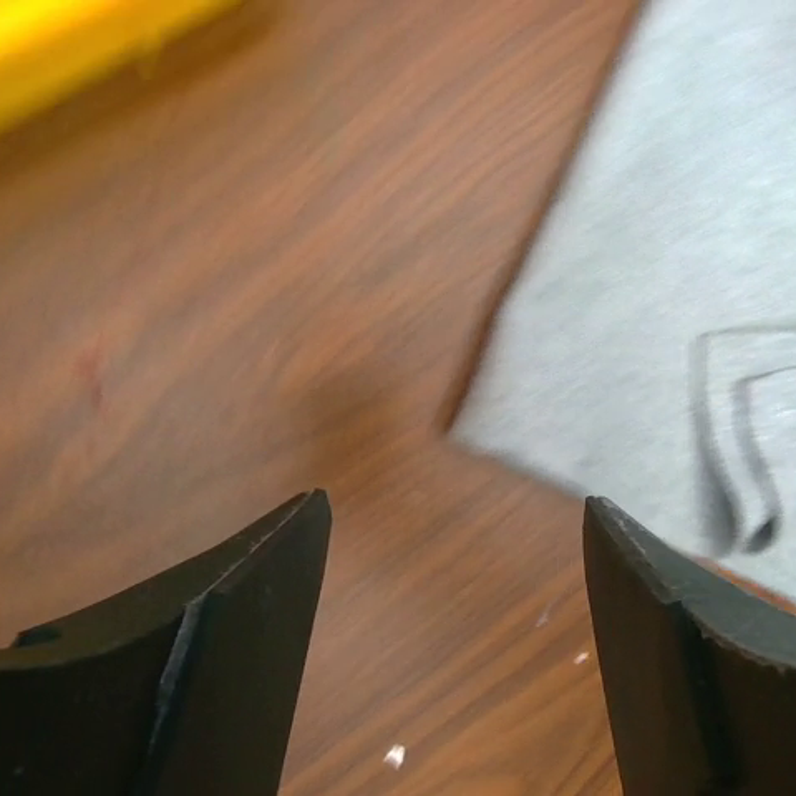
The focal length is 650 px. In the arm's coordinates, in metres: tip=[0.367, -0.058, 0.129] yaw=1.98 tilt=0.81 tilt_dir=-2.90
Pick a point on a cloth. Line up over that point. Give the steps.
Cloth: pixel (750, 344)
Where the gripper would land: (415, 451)
Offset right in the image ≈ 0.148 m
Offset up in the image ≈ 0.046 m
Image right, in the arm's axes = (cos(yaw), sin(yaw)) = (cos(1.98), sin(1.98)) = (-0.398, 0.917)
Image up, in the arm's axes = (-sin(yaw), cos(yaw)) = (-0.917, -0.398)
Move = offset right × image right + offset up × image up = 0.148 × (-0.398, 0.917) + 0.046 × (-0.917, -0.398) = (-0.101, 0.117) m
New position = tip + move = (0.367, -0.058) + (-0.101, 0.117) = (0.266, 0.059) m
Distance to move = √((-0.101)² + 0.117²) = 0.155 m
Lined up before moving (within 0.02 m)? 0.155 ≥ 0.02, so no
